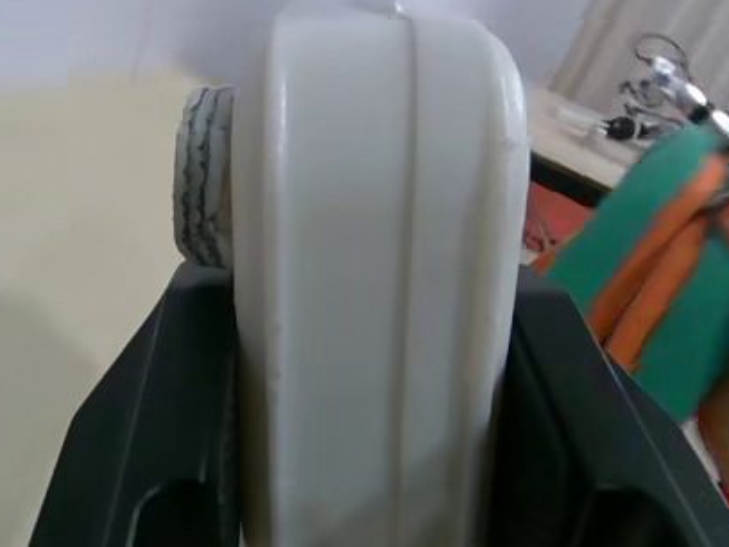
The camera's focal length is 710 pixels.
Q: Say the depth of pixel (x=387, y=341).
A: 6.6cm.
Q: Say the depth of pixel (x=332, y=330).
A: 6.5cm.
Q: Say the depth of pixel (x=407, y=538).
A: 7.1cm.
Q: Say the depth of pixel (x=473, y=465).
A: 7.0cm.
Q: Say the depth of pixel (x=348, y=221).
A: 6.4cm.
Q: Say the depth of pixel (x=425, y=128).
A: 6.4cm.
